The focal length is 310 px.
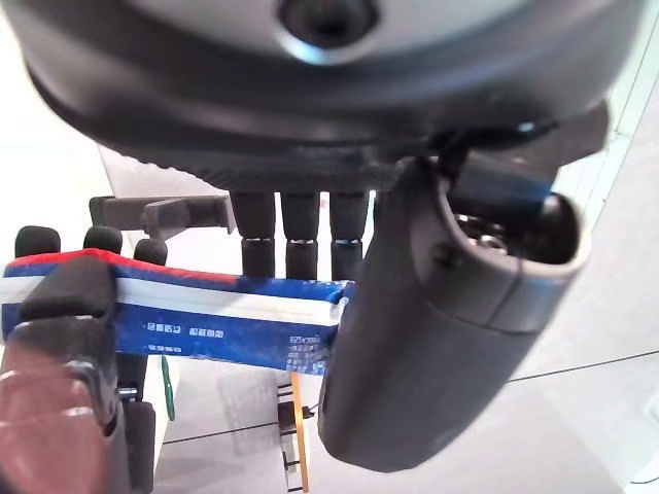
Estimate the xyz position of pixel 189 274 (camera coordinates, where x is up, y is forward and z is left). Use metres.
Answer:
(-0.007, 0.123, 0.056)

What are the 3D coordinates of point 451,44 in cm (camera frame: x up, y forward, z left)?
(2.8, 4.0, -1.6)

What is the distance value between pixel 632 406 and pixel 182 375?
50.47 inches

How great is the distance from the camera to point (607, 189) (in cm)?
65.5

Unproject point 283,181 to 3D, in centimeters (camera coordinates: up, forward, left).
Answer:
(1.9, 7.8, 1.2)

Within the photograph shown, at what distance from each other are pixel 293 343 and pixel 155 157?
9.1 cm

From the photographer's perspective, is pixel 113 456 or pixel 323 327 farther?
pixel 323 327

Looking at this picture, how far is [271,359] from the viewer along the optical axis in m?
0.125

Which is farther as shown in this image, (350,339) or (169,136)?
(350,339)

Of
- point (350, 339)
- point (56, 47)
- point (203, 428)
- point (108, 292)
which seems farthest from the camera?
point (203, 428)

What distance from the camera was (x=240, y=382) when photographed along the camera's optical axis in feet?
2.469

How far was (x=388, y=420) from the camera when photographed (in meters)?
0.074

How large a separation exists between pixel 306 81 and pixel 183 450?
3.348 ft

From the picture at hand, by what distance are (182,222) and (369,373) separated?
0.391 meters

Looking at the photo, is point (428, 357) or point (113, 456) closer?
point (428, 357)

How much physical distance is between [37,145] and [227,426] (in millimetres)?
744

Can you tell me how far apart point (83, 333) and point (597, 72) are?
12.5 cm

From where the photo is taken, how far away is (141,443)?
132 millimetres

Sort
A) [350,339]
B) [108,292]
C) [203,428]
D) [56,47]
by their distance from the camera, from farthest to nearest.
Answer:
[203,428] > [108,292] > [350,339] > [56,47]

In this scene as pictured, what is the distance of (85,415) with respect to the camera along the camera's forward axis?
7.6 cm

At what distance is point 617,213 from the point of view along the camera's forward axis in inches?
26.38

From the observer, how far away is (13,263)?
118mm

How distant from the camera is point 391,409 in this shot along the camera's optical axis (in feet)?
0.234
